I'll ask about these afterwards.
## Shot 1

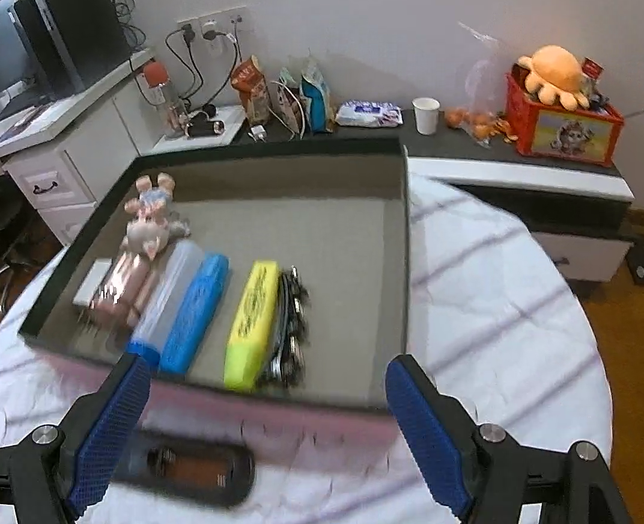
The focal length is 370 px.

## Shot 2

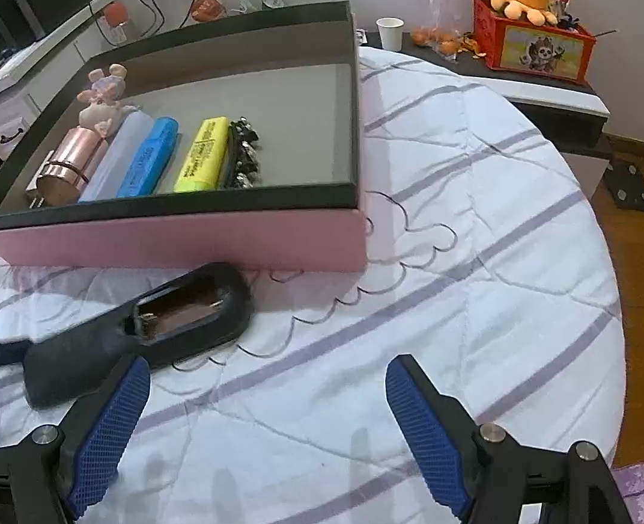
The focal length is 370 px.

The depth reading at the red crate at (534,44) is 731 mm.
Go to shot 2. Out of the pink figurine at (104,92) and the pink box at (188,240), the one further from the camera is the pink figurine.
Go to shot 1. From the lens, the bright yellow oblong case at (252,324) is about 246 mm away.
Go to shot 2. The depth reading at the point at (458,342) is 161 mm.
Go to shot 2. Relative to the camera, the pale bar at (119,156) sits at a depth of 236 mm.
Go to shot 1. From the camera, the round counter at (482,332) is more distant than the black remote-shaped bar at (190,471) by 49 mm.
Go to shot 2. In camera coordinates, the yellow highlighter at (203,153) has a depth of 229 mm.
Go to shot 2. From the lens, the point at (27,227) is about 179 mm away.
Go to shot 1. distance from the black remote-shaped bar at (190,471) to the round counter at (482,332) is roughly 209 mm
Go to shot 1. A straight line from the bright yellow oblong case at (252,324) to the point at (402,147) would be 186 mm long.
